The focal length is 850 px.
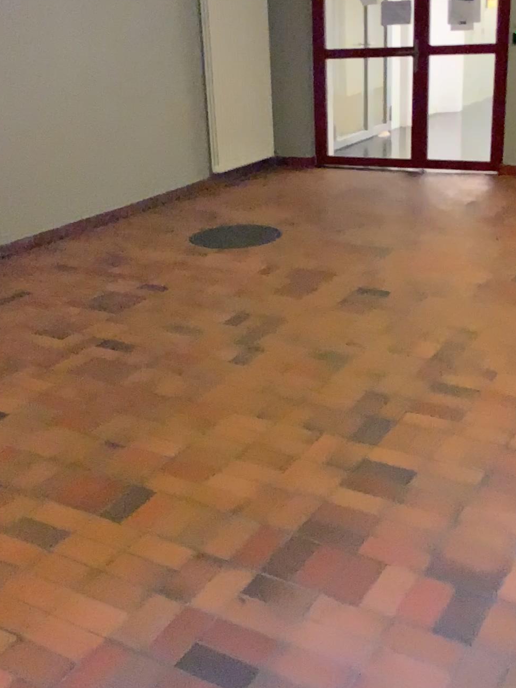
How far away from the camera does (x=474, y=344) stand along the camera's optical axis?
3.91 meters

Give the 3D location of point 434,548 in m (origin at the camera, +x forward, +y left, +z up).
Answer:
(2.50, -0.51, -0.59)

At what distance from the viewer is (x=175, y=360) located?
154 inches

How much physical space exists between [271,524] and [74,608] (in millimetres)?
648

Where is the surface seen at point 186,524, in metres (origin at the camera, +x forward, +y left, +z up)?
(2.67, 0.22, -0.56)

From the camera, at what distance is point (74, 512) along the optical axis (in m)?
2.75

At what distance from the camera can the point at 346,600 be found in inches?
90.6

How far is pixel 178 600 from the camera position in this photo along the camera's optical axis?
7.66ft

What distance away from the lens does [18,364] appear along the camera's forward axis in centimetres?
395

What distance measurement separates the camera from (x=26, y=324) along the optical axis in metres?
4.45

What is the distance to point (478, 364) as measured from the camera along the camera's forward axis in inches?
146

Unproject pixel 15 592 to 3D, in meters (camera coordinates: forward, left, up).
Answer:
(2.39, 0.68, -0.69)

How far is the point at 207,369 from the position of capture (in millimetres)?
3808

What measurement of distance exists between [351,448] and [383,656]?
1052mm
